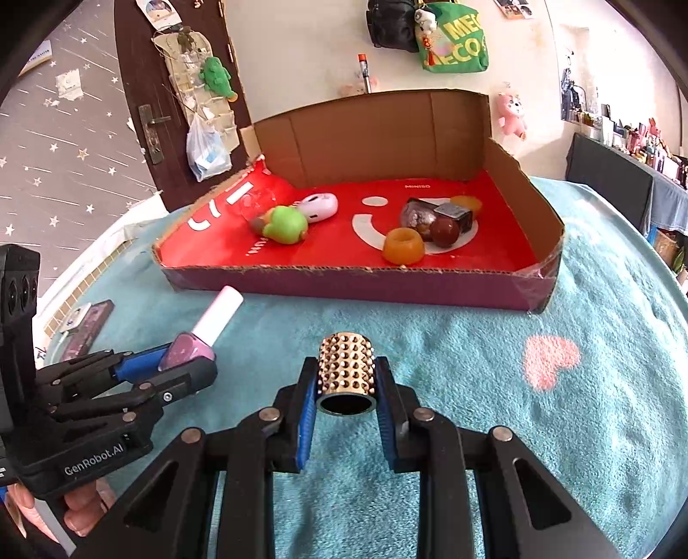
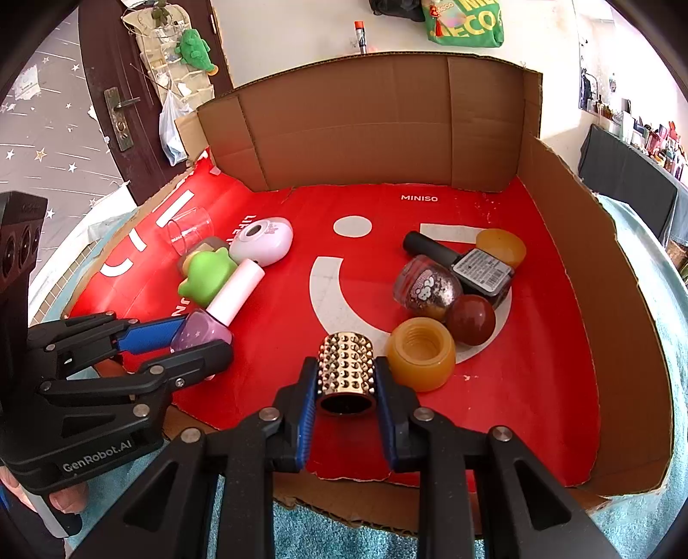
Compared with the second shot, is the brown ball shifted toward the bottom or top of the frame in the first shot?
top
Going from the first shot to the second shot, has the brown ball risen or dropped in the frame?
dropped
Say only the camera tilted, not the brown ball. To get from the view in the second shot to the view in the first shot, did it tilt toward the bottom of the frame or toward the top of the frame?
toward the bottom of the frame
